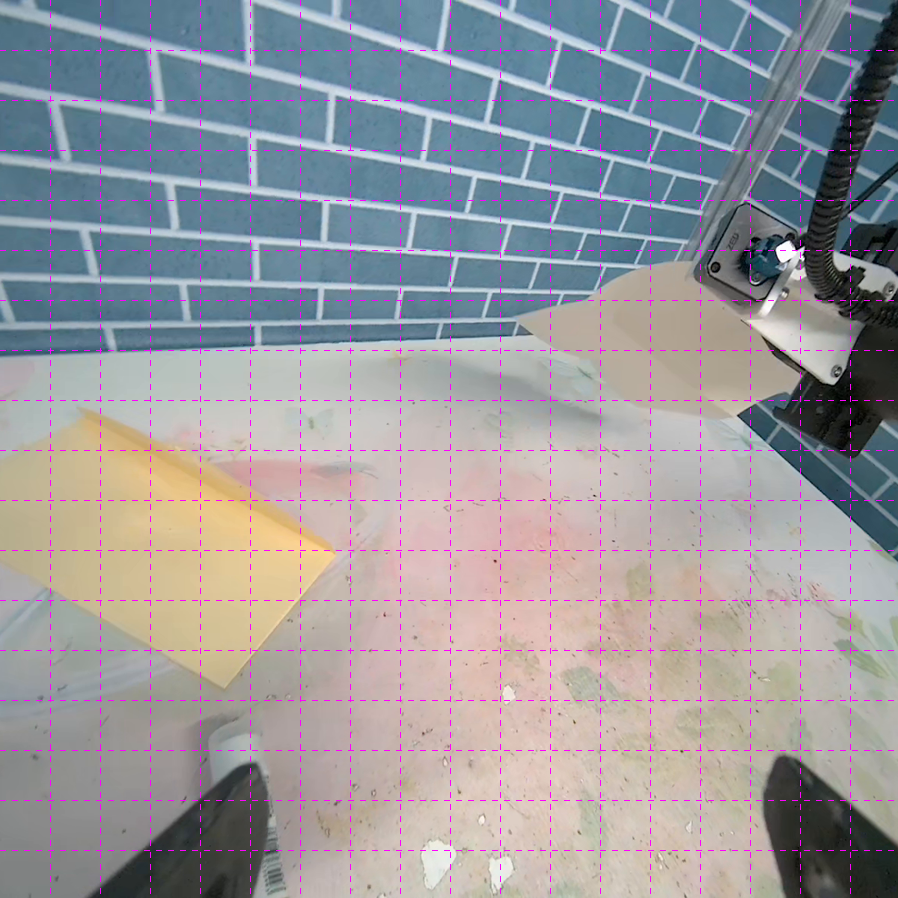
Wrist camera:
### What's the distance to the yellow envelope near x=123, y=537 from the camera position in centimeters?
around 33.8 cm

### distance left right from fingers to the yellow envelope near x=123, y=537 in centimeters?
left 25.7 cm

